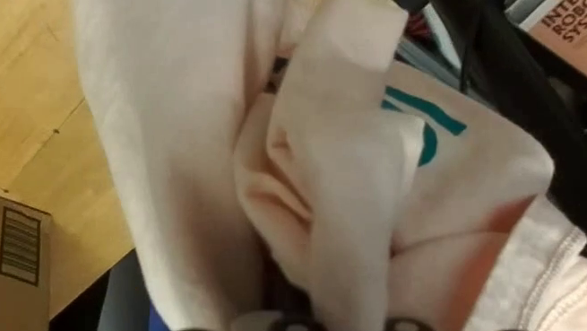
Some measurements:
The point at (288, 308) lies at roughly 146 millimetres from the camera.
The point at (224, 297) has a depth from the camera of 160 millimetres.
The point at (331, 283) is at a depth of 136 millimetres.
From the lens, the point at (83, 179) is about 585 millimetres away.
Of the pair the point at (310, 288) and the point at (123, 242), the one farther out is the point at (123, 242).
The point at (75, 284) and the point at (224, 297) sit about 584 millimetres from each other.
The picture puts the point at (75, 284) at a depth of 691 millimetres.
